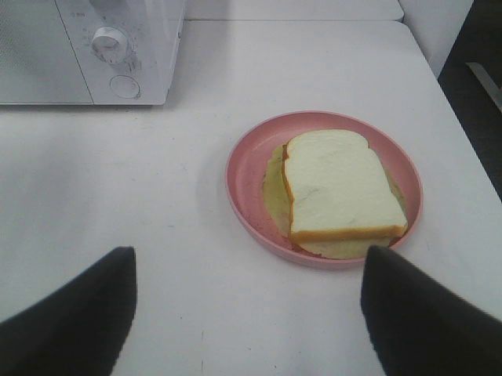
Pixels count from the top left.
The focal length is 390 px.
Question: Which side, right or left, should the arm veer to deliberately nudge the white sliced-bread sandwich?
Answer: Right

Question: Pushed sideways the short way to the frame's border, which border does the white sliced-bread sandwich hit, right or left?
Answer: Right

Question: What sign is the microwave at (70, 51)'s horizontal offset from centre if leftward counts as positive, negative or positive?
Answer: Positive

